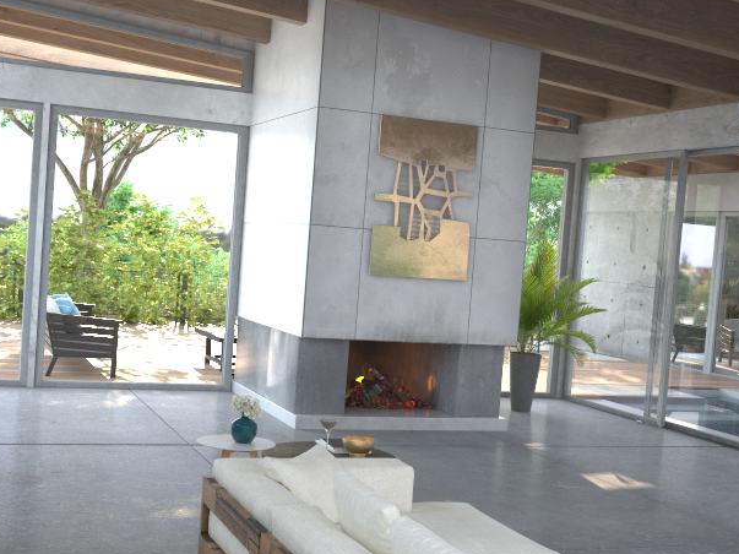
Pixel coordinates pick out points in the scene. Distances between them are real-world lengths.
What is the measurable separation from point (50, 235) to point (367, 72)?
3.47 metres

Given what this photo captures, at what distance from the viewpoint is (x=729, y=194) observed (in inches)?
400

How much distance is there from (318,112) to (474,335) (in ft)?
7.87

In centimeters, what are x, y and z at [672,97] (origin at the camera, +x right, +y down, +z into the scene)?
(298, -177, 1079)

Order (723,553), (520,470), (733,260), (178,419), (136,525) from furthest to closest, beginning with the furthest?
(733,260) > (178,419) > (520,470) > (723,553) > (136,525)

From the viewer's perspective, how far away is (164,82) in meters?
10.6

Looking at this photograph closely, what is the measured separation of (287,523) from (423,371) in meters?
6.41

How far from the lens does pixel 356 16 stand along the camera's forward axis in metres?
9.06

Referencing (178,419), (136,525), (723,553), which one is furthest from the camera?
(178,419)

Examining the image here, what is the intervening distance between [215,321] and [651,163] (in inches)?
186

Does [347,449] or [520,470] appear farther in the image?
[520,470]

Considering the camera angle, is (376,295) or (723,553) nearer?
(723,553)

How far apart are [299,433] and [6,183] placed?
377 cm

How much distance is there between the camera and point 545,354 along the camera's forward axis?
40.6 feet

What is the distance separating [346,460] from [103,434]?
348cm

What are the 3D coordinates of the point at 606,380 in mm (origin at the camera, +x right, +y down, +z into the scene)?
(2532, 1111, 11654)

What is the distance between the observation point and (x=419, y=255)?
30.6 feet

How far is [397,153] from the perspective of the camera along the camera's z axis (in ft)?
30.2

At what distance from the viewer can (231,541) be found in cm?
468

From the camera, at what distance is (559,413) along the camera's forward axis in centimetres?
1118

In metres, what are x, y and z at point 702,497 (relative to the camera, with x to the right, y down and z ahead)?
(2.32, 1.53, 7.56)

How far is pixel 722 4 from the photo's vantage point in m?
8.23

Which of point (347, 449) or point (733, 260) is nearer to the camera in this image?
point (347, 449)
